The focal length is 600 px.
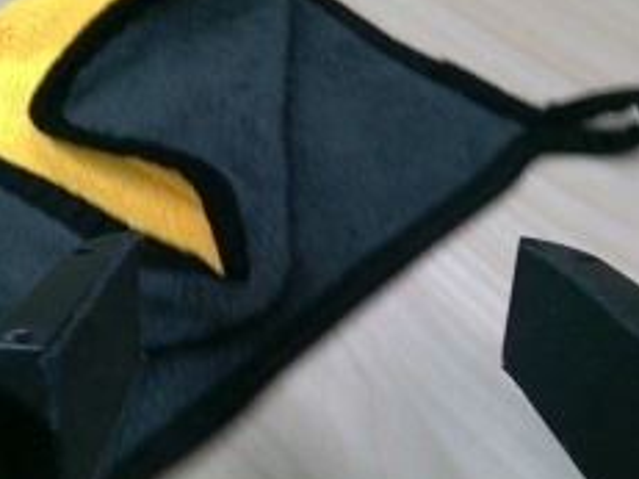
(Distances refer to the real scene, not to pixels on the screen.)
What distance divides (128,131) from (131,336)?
124mm

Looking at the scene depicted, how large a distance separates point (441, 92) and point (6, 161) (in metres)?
0.15

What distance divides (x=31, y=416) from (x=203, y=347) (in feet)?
0.33

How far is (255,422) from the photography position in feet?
0.52

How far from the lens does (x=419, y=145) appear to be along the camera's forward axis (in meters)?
0.21

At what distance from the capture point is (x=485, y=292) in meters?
0.19

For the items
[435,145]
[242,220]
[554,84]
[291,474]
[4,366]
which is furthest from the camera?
[554,84]

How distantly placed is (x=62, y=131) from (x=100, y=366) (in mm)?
138

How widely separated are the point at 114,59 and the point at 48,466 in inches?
6.99

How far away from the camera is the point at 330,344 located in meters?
0.17

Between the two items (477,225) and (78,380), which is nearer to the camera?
(78,380)

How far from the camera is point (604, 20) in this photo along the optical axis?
263 mm

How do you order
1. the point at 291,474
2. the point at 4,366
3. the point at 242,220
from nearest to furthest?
1. the point at 4,366
2. the point at 291,474
3. the point at 242,220

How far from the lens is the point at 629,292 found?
3.36 inches

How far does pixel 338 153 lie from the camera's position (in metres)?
0.21

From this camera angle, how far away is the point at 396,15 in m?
0.26

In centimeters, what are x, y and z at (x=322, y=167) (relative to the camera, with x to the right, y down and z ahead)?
(0.0, -2.5, 20.6)

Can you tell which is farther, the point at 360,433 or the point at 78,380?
the point at 360,433

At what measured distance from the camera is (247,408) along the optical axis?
0.16 metres

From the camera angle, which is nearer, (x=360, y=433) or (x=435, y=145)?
(x=360, y=433)

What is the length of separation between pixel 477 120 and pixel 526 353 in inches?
5.31

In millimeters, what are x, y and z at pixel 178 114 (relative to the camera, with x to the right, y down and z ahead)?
(-50, -44, 207)

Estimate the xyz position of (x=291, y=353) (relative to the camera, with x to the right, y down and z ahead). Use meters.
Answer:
(-0.008, 0.032, 0.169)
